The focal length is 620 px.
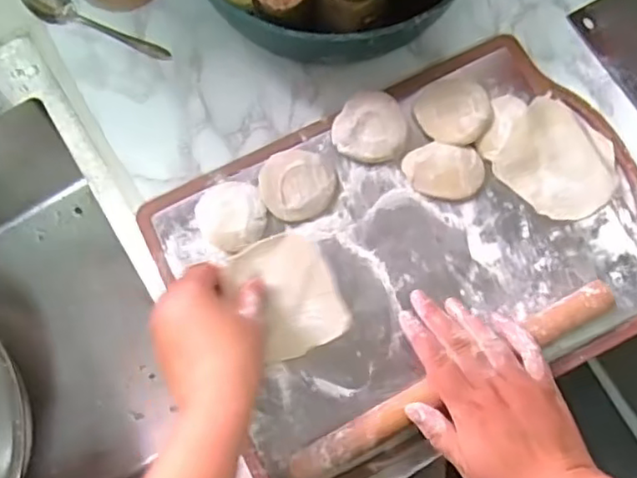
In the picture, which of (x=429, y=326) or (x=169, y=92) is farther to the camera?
(x=169, y=92)

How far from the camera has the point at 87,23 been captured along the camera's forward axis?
59.0 centimetres

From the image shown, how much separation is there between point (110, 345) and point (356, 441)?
1.328 feet

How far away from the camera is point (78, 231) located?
0.75 meters

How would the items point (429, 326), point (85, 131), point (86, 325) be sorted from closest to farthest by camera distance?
point (429, 326) → point (85, 131) → point (86, 325)

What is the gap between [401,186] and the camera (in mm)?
547

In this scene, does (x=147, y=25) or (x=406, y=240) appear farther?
(x=147, y=25)

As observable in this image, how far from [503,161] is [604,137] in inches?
3.97

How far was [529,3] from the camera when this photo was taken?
1.990 ft

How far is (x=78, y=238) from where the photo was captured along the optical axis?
29.68 inches

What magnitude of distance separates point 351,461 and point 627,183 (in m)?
0.34

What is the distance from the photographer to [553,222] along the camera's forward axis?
1.788ft

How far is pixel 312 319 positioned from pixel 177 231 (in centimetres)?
13.9

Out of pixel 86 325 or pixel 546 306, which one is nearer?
pixel 546 306

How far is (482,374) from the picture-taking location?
0.47 m

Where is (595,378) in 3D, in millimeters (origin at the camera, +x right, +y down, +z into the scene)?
(570, 287, 1300)

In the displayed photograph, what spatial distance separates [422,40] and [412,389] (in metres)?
0.32

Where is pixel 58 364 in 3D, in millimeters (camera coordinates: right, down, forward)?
(-313, 150, 744)

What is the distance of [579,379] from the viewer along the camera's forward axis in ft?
4.37

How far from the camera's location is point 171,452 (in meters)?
0.36

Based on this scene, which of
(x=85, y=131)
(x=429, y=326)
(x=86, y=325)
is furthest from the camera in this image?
(x=86, y=325)

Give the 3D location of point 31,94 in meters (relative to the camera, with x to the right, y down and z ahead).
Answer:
(-0.267, -0.135, 0.575)

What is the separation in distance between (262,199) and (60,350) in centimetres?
37.7
